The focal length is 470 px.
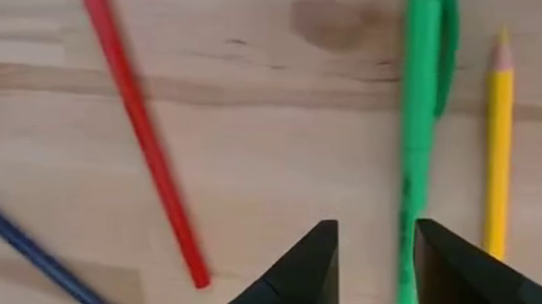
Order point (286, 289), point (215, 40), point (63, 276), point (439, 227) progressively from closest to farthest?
point (286, 289) < point (439, 227) < point (215, 40) < point (63, 276)

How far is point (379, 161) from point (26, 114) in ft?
0.490

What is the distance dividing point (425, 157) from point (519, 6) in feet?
0.190

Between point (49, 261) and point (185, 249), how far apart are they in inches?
2.99

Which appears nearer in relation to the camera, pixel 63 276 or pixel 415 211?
pixel 415 211

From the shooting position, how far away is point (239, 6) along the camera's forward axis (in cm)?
16.6

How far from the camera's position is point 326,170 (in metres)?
0.178

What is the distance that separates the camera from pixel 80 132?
20.6 centimetres

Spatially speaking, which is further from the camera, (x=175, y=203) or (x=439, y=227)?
(x=175, y=203)

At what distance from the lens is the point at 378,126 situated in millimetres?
166

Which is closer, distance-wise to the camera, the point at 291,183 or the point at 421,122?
the point at 421,122

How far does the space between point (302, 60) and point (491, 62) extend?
0.065 m

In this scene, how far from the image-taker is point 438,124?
15.9 cm

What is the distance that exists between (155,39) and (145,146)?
43 mm

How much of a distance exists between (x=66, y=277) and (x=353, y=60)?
0.574ft

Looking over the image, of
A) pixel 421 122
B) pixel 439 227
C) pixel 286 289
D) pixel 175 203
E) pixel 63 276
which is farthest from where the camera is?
pixel 63 276

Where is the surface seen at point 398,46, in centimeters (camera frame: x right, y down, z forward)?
(4.3, -3.6, 15.4)

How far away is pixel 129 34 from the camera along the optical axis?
0.601 feet

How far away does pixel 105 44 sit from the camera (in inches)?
7.26

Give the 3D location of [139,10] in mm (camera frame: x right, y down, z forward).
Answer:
(-47, -52, 178)

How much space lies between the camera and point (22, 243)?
23.6 centimetres

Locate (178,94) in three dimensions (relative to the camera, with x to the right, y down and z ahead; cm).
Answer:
(-3.5, -2.2, 18.6)

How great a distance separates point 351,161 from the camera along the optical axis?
0.571 ft
